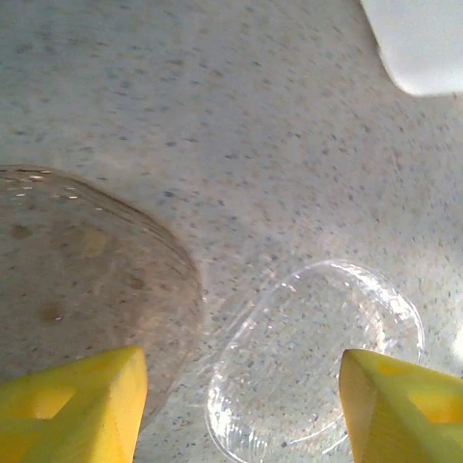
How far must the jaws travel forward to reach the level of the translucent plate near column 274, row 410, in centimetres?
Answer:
10.3 cm
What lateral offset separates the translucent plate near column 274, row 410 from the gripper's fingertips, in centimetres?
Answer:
Right 2.2 cm
